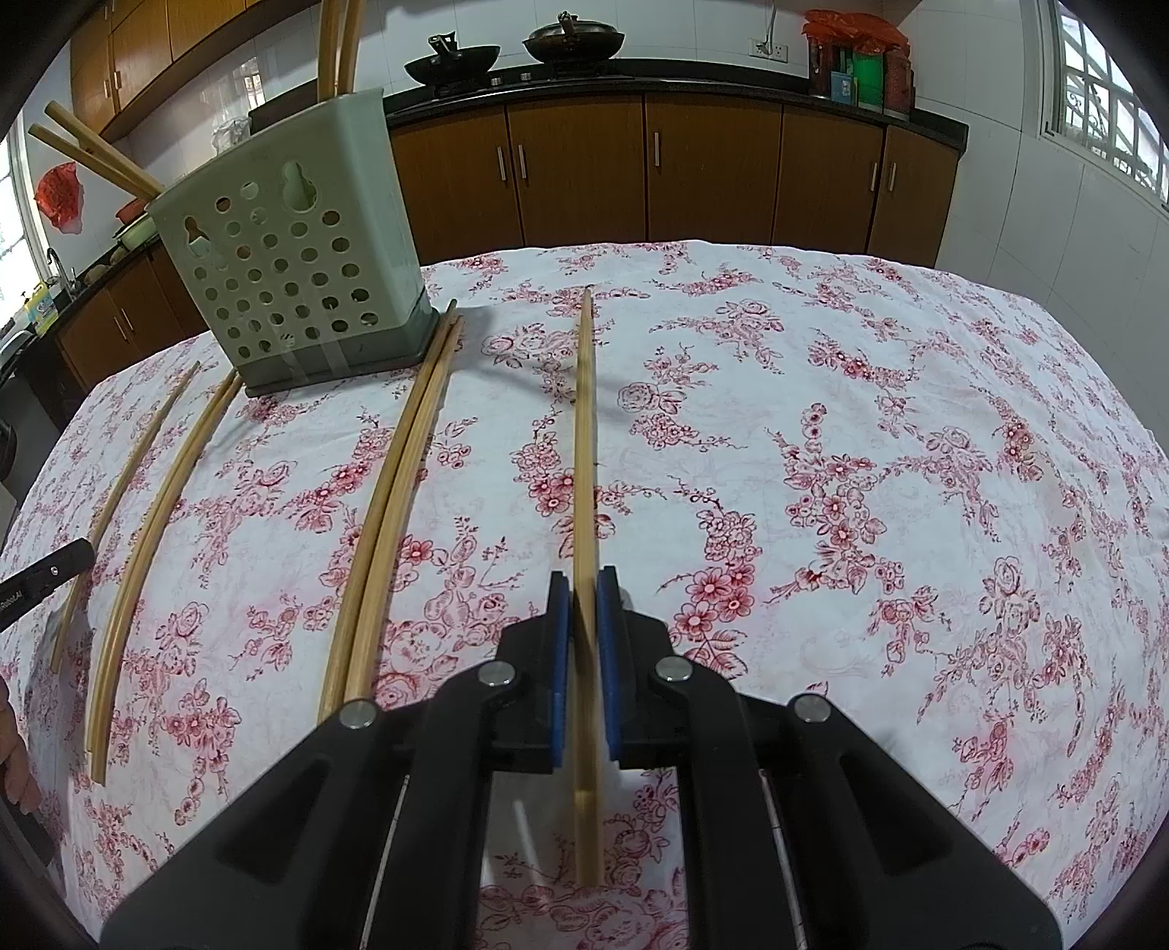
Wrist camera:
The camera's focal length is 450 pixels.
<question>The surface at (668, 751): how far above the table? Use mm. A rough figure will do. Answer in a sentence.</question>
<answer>Measured up from the table, the surface at (668, 751) is at 47 millimeters.</answer>
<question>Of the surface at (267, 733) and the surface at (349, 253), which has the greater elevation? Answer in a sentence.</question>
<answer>Of the surface at (267, 733) and the surface at (349, 253), the surface at (349, 253) is higher.</answer>
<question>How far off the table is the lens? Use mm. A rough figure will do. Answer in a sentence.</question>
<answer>The lens's height over the table is 125 millimeters.</answer>
